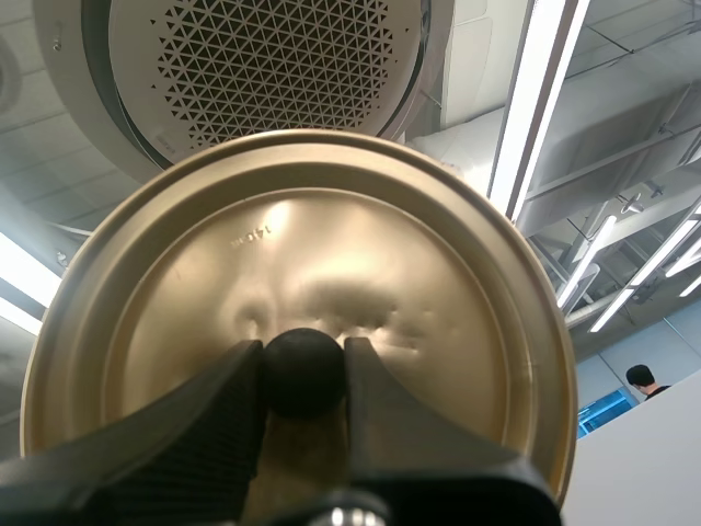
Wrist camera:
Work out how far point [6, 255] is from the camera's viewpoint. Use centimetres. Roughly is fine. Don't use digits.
one hundred sixty-six centimetres
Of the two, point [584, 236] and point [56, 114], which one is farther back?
point [584, 236]
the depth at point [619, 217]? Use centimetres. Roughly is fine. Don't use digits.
three hundred four centimetres
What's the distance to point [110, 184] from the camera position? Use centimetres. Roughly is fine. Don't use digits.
two hundred forty-three centimetres
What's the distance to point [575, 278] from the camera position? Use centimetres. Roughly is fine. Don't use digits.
three hundred seventy-one centimetres
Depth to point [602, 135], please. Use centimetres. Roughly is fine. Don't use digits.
two hundred ten centimetres
